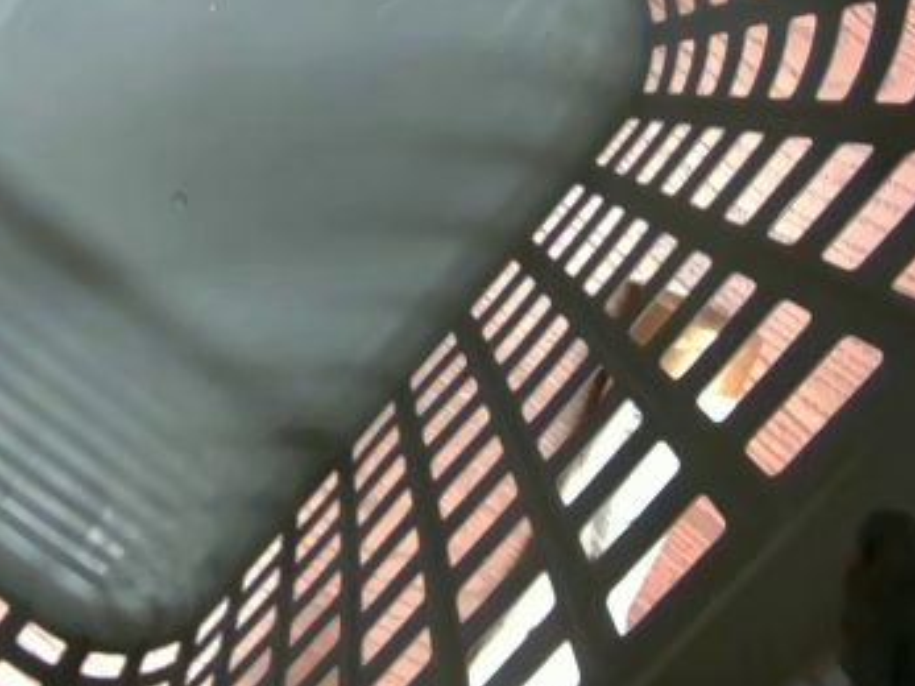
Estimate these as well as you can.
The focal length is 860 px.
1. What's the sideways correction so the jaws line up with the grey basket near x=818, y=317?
Right 3.2 inches
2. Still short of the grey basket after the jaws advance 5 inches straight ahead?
No
